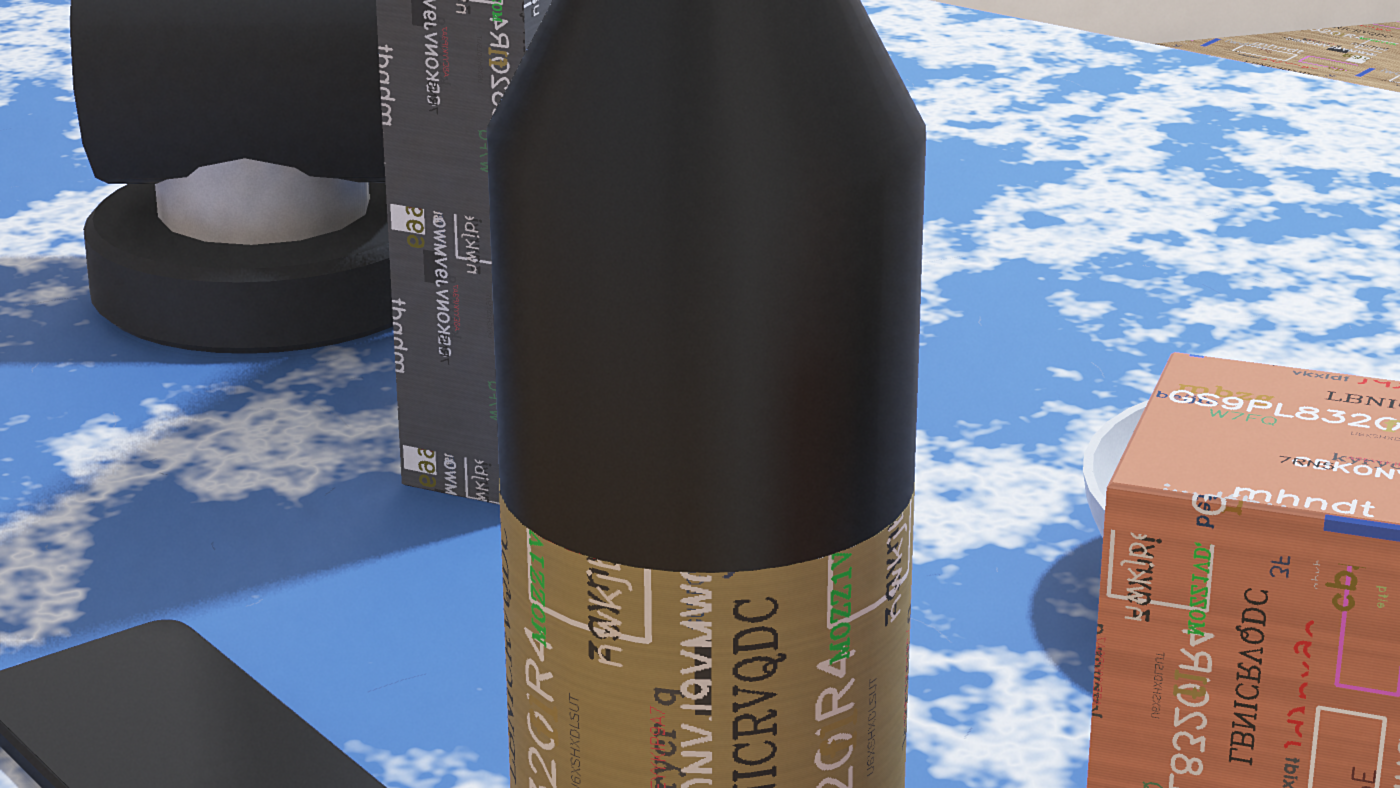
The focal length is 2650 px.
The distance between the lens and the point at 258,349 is 101.7 cm.
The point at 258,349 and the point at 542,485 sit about 50.7 cm from each other.
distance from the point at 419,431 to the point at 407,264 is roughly 6.1 cm
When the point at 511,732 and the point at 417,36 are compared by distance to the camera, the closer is the point at 511,732.
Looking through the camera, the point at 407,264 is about 87.7 cm away.
